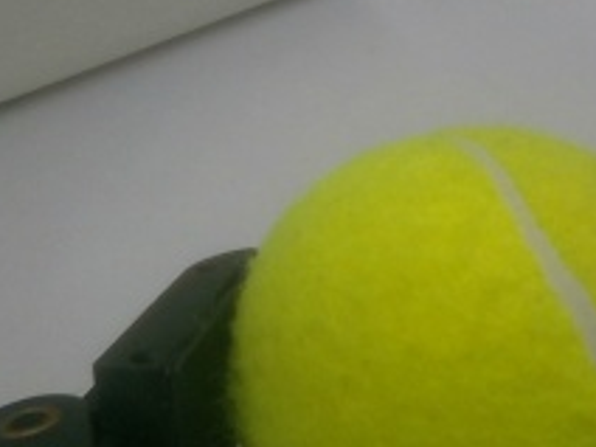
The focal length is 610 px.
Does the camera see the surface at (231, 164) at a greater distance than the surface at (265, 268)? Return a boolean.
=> true
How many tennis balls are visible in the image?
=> There is one tennis ball visible.
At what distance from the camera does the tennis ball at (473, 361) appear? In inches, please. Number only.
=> 2.3
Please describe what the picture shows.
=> The picture shows a bright yellow tennis ball with a pale seam resting against a dark gripper part, in front of a plain light grey surface.
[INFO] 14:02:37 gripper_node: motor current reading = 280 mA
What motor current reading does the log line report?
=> The log line reports a motor current of 280 mA.
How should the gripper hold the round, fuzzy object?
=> It should close around the middle of the object with moderate, even pressure so that it does not roll away.
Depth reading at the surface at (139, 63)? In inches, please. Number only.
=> 8.9
